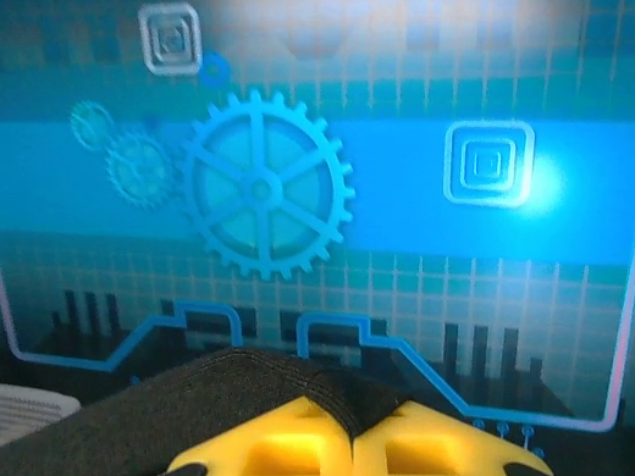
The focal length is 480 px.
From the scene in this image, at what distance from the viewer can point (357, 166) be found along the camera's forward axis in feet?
2.23

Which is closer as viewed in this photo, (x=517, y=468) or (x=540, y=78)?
(x=517, y=468)

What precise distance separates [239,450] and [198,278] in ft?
2.49

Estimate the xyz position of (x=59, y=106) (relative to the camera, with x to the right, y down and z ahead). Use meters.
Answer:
(-0.411, -0.210, 0.780)

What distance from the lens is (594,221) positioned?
1.991ft

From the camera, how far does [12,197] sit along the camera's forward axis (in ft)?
2.80

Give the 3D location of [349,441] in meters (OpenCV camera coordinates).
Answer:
(0.005, 0.029, 0.069)

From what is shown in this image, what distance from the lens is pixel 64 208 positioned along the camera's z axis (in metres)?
0.83

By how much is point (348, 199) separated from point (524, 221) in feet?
0.81

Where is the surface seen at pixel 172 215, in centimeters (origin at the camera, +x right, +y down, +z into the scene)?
(-23.1, -3.7, 78.2)

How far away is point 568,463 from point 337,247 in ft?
1.60

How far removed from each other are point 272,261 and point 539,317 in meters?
0.40

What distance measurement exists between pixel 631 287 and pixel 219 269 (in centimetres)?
60.7

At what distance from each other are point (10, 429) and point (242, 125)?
2.414 feet

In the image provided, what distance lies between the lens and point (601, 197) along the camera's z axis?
596mm

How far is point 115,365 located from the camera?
0.90 meters

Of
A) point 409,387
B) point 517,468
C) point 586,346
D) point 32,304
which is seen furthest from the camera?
point 32,304

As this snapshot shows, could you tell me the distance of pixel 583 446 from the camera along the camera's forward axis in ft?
2.28

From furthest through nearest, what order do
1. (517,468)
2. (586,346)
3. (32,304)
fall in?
(32,304) → (586,346) → (517,468)

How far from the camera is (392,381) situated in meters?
0.76

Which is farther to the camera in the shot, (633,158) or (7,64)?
(7,64)

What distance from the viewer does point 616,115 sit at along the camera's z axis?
566 mm

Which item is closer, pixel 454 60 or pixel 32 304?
pixel 454 60
